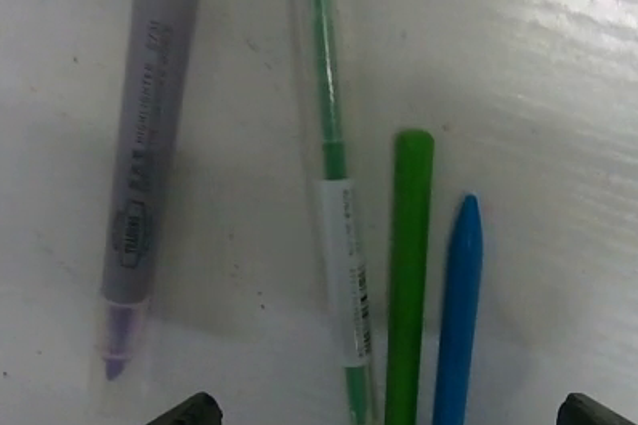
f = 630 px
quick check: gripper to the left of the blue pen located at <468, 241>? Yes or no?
yes

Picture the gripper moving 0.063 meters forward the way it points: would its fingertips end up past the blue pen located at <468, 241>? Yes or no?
yes

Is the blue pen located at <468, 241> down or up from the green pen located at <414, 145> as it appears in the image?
down

